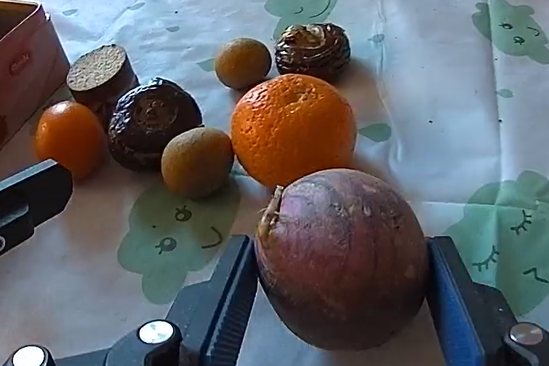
<question>If you set the brown fruit at (342, 260) next to the tan round fruit at (196, 158) on a table, which would be smaller?
A) the brown fruit B) the tan round fruit</question>
<answer>B</answer>
<question>Imagine someone sliding the tan round fruit at (196, 158) over to the brown fruit at (342, 260). Right or left, in the image?
A) right B) left</question>
<answer>A</answer>
<question>To get to the brown fruit at (342, 260), what vertical direction in the photo does the orange at (294, 126) need to move in?
A) up B) down</question>
<answer>B</answer>
<question>Direction in the image for moving the tan round fruit at (196, 158) to the brown fruit at (342, 260)? Select up or down.
A) down B) up</question>
<answer>A</answer>
<question>Which side of the image would the tan round fruit at (196, 158) move toward on its way to the orange at (294, 126), the left or the right?
A) left B) right</question>
<answer>B</answer>
<question>From where the camera sits, is the tan round fruit at (196, 158) farther or closer than the brown fruit at (342, 260)?
A) farther B) closer</question>
<answer>A</answer>
<question>To be at the orange at (294, 126), must the brown fruit at (342, 260) go farther from the camera or closer to it?
A) farther B) closer</question>
<answer>A</answer>
